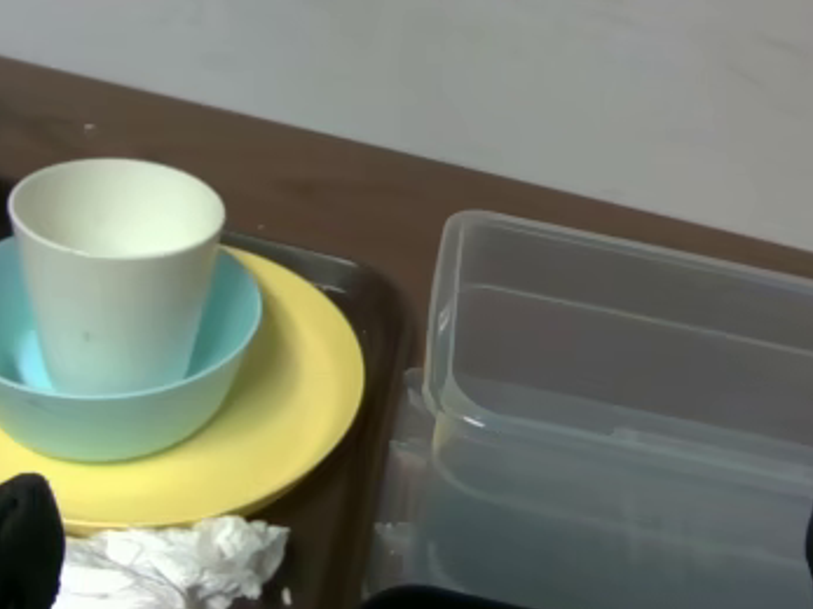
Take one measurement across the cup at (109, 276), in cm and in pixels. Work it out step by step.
Real size: about 6.5 cm
Opposite edges: (24, 276), (212, 276)
Apparent size = 212 - 24 = 188 px
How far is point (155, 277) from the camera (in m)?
0.271
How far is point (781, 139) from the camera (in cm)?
57.1
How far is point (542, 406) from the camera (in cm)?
36.9
